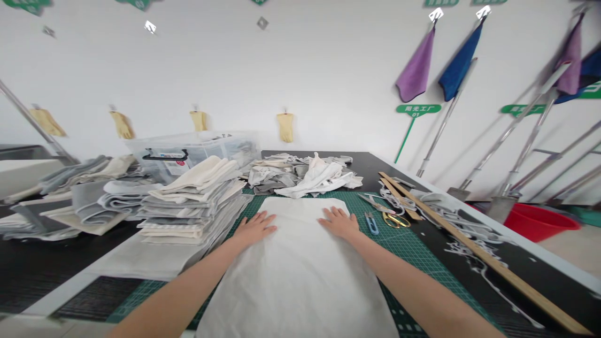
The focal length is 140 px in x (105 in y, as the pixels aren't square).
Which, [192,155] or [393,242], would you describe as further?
[192,155]

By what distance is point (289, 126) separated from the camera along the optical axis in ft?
3.908

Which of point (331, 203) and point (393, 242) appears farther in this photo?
point (331, 203)

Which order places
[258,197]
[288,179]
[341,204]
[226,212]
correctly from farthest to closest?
[288,179] > [258,197] > [341,204] > [226,212]

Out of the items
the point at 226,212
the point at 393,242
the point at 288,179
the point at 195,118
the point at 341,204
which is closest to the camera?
the point at 393,242

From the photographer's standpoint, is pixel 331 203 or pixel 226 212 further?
pixel 331 203

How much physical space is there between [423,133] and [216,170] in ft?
5.066

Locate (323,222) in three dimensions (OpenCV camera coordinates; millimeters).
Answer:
(78, 214, 424)

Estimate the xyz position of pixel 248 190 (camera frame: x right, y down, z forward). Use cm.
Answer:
(-21.3, 13.2, 62.9)

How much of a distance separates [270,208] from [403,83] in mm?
1335

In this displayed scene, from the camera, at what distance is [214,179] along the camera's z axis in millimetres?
370

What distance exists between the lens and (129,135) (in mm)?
1569

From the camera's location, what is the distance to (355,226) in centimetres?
40.1

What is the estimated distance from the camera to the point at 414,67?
36.06 inches

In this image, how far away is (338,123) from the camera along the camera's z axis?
1140 mm

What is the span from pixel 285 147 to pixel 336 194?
3.025 ft

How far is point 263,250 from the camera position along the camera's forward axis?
34.3 cm

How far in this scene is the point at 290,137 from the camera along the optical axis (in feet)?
4.040

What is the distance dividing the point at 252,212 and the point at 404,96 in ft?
4.596

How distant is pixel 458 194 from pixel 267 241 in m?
1.787

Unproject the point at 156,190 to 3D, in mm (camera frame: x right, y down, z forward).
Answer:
(-338, 73, 346)

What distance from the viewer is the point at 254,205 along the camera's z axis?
524mm

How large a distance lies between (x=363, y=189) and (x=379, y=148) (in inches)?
31.55
